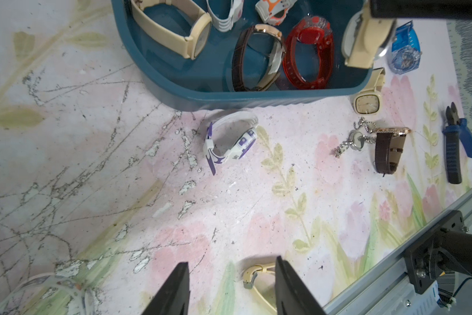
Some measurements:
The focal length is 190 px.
If the image centre were the origin and the x-axis pointed left, would the square cream watch located at (367, 99)'s x value be positive or negative? negative
If I poke the square cream watch located at (367, 99) on its right side, will it slide toward the centre of the photo? yes
In a depth map where nearer surfaces are rendered brighter, which of the square cream watch located at (367, 99) or the purple-and-white watch located at (243, 144) would appear brighter? the purple-and-white watch
A list sorted from nearest to farthest from the camera puts the purple-and-white watch located at (243, 144) before the square cream watch located at (367, 99). Is that order correct or wrong? correct
